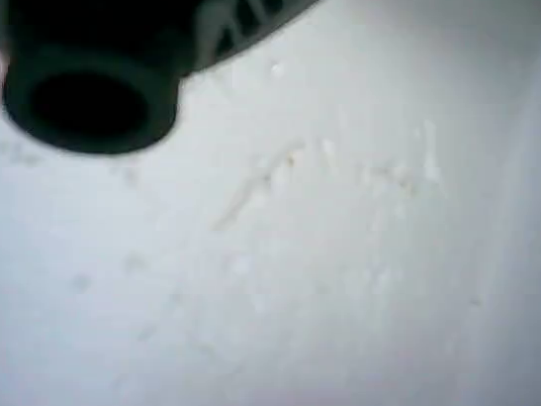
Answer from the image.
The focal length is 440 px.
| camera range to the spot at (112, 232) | 0.24 m |
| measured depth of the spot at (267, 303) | 0.26 m |
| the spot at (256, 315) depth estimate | 0.26 m |
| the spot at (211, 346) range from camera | 0.26 m |
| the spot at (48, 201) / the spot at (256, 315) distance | 0.13 m |
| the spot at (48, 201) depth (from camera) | 0.24 m |
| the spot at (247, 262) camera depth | 0.25 m |
